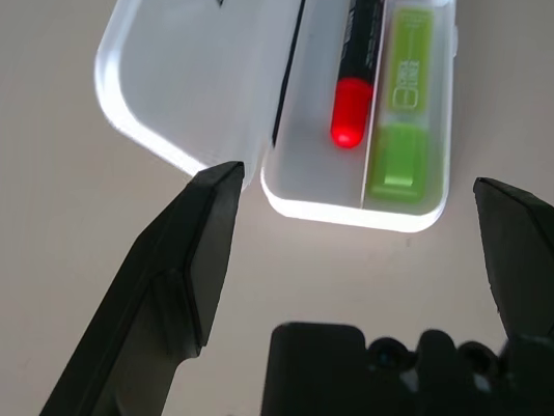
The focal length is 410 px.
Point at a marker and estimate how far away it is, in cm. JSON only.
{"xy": [358, 54], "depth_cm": 20.3}
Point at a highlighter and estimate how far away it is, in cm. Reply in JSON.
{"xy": [407, 105], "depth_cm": 19.7}
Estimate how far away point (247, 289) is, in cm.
18.3
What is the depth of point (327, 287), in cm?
18.0
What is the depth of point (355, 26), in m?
0.210
